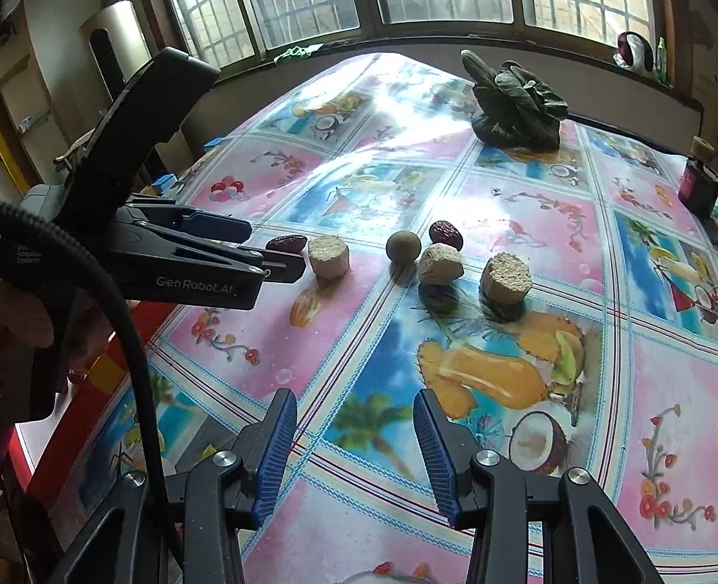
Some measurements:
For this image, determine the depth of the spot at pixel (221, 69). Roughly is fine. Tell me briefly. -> Along the camera's viewing axis, the spot at pixel (221, 69) is 57 in out.
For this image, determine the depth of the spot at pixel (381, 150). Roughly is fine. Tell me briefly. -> Along the camera's viewing axis, the spot at pixel (381, 150) is 14 in out.
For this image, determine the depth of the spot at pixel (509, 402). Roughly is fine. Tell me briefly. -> Along the camera's viewing axis, the spot at pixel (509, 402) is 5 in out.
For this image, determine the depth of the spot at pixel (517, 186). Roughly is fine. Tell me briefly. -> Along the camera's viewing axis, the spot at pixel (517, 186) is 10 in out.
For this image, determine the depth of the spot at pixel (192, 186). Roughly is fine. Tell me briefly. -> Along the camera's viewing axis, the spot at pixel (192, 186) is 14 in out.
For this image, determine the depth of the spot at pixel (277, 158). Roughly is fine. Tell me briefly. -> Along the camera's viewing axis, the spot at pixel (277, 158) is 14 in out.
